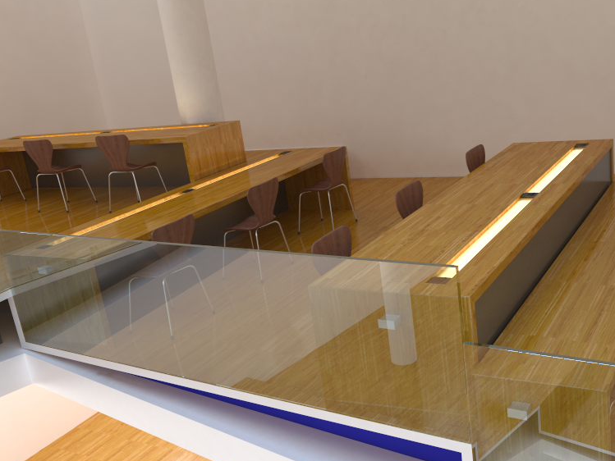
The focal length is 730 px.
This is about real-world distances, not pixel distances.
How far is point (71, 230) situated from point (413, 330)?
2961 mm

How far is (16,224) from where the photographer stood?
6688 mm

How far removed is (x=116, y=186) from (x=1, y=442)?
361cm

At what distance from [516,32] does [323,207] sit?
247 cm

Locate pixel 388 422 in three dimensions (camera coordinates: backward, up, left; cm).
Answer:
(-317, -84, -36)

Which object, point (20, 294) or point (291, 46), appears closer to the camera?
point (20, 294)

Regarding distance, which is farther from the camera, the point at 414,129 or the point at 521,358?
the point at 414,129

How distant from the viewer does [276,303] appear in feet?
11.0

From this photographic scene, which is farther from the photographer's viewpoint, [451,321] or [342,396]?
[342,396]

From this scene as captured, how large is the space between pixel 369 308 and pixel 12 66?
737 cm

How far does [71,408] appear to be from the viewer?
9.70 metres

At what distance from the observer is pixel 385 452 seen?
11.6ft

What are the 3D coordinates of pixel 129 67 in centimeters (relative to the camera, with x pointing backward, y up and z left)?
(-963, 212, 231)

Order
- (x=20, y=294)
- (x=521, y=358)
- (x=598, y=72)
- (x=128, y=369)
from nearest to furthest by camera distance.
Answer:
(x=521, y=358), (x=128, y=369), (x=20, y=294), (x=598, y=72)

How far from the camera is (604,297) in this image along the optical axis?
3.43 metres

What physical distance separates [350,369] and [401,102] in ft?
16.5

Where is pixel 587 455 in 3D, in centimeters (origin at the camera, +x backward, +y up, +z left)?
(-264, -83, -104)

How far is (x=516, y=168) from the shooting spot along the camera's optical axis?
4929 millimetres

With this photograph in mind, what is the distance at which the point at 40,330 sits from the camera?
466cm

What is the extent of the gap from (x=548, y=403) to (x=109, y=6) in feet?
27.5

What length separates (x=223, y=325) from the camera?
11.9ft

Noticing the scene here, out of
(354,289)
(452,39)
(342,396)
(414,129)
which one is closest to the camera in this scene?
(354,289)

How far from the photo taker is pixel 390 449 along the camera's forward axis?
355 centimetres
